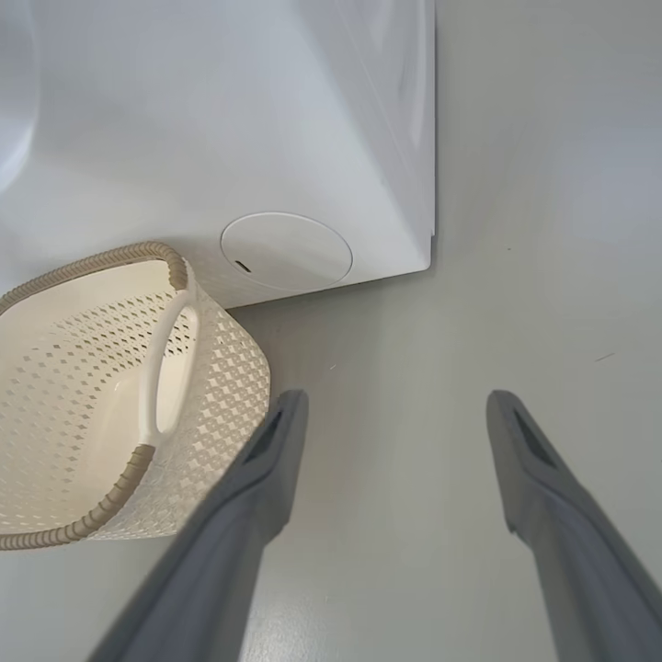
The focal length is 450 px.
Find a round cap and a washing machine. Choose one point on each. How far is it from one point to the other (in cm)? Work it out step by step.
Round cap: at (286, 253), depth ≈ 36.7 cm
Washing machine: at (162, 138), depth ≈ 26.4 cm
Difference in the image plane ≈ 7.4 cm
Depth difference = 36.7 − 26.4 = 10.3 cm
Distance = √(difference in the image plane² + depth difference²) = √(7.4² + 10.3²) = 12.7 cm
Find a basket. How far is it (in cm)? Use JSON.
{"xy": [71, 268], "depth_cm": 38.5}
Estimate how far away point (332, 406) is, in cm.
38.7
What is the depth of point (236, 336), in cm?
36.1
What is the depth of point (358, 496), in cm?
34.4
